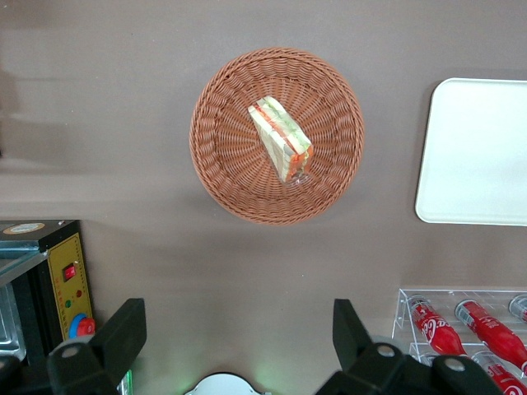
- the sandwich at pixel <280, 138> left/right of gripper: Right
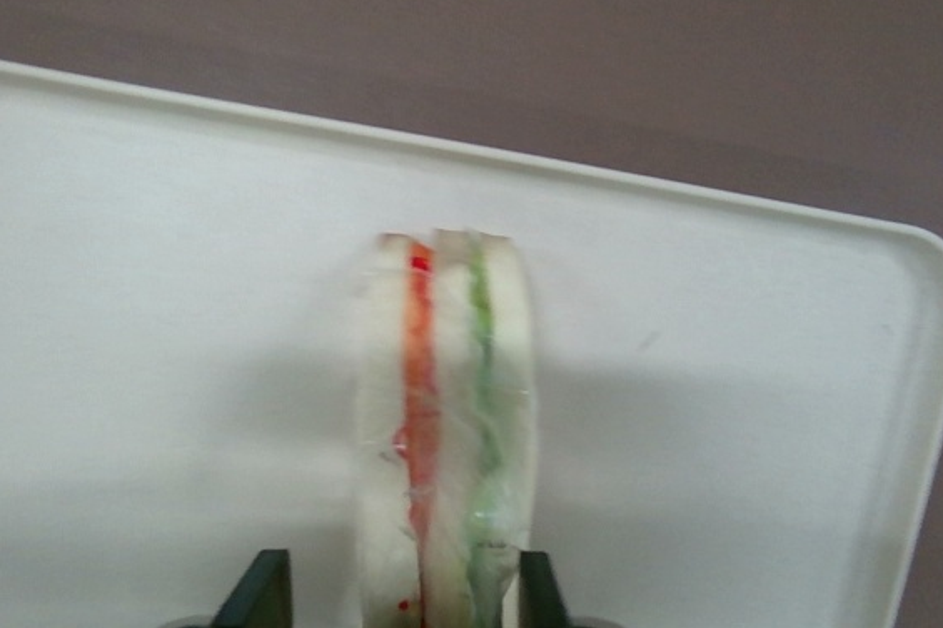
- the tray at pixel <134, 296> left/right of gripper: Left
